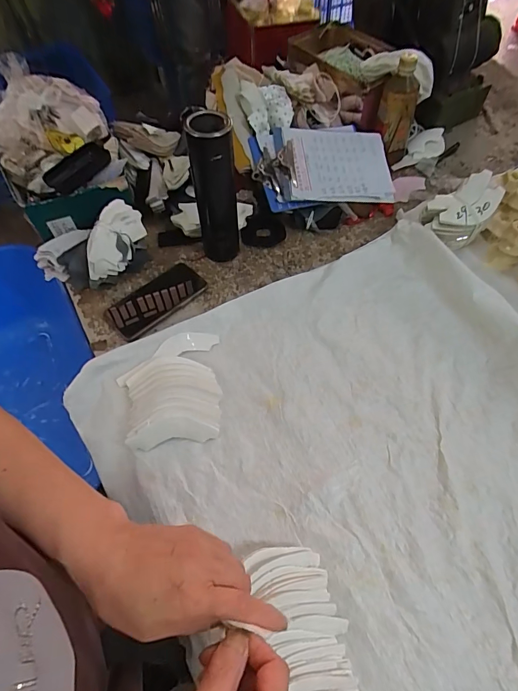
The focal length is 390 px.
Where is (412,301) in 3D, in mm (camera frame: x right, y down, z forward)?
(253, -72, 628)

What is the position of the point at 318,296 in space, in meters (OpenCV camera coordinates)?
(0.099, -0.079, 0.636)

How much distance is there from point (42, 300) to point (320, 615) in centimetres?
81.5

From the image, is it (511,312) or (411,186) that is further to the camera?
(411,186)

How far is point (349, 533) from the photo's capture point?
1.491 feet

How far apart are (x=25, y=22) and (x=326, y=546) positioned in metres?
2.264

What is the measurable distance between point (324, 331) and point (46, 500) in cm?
44.3

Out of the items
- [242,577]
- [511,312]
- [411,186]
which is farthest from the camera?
[411,186]

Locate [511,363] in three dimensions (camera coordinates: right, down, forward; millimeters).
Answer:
(368, 26, 547)

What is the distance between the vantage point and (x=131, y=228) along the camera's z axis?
644 mm

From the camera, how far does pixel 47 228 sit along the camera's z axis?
2.209ft

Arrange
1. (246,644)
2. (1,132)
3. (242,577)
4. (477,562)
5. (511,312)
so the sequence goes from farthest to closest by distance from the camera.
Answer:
(1,132) > (511,312) > (477,562) > (242,577) > (246,644)

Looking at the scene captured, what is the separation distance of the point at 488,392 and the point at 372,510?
9.85 inches

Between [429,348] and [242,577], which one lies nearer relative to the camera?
[242,577]

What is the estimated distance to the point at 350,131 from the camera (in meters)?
0.789

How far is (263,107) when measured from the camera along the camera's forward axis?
73.3 cm

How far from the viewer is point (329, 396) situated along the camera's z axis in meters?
0.551

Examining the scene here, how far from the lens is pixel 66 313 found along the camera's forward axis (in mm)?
878

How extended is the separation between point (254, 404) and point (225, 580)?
0.971 ft

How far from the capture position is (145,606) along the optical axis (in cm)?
23.9

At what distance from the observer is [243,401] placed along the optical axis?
1.813 ft

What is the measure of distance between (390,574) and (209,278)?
1.693 feet

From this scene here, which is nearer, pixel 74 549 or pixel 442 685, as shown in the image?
pixel 74 549
